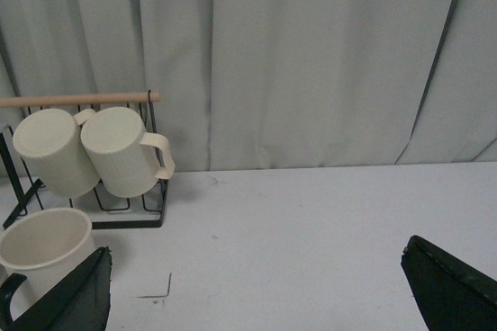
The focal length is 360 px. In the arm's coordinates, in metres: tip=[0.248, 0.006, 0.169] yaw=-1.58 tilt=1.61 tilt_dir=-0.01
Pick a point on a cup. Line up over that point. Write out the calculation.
Cup: pixel (42, 249)
Where the gripper would land: below the image
Gap right in the image ≈ -0.215 m
Gap up in the image ≈ 0.247 m
Image right, in the arm's axes = (cos(yaw), sin(yaw)) = (cos(-1.58), sin(-1.58)) = (-0.009, -1.000)
Image up, in the arm's axes = (-sin(yaw), cos(yaw)) = (1.000, -0.009)
Move = gap right × image right + gap up × image up = -0.215 × (-0.009, -1.000) + 0.247 × (1.000, -0.009) = (0.249, 0.213) m
Target = tip + move = (0.248, 0.006) + (0.249, 0.213) = (0.497, 0.219) m
Length of the move = √(0.249² + 0.213²) = 0.328 m
Lined up already (within 0.02 m)? 0.328 ≥ 0.02, so no
